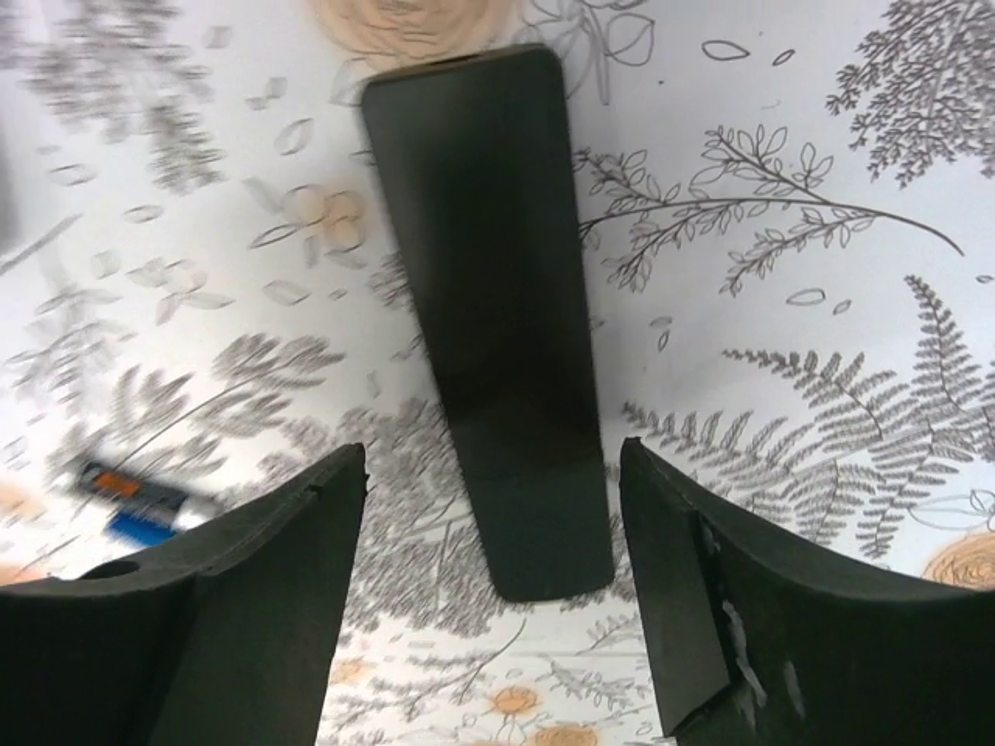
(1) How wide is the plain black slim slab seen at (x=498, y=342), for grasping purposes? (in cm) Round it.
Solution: 4 cm.
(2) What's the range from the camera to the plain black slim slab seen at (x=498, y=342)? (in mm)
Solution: 140 mm.
